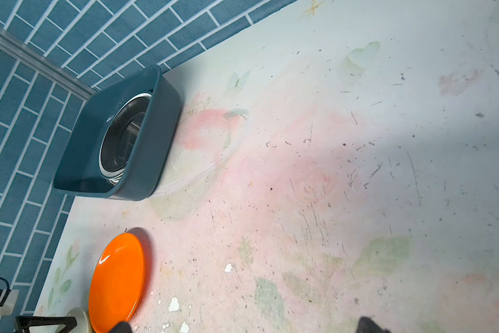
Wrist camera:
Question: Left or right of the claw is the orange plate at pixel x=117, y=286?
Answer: left

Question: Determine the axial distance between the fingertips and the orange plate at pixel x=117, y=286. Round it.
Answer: approx. 0.24 m

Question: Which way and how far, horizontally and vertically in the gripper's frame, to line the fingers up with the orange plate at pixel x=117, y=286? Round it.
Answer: left 0.21 m, down 0.23 m

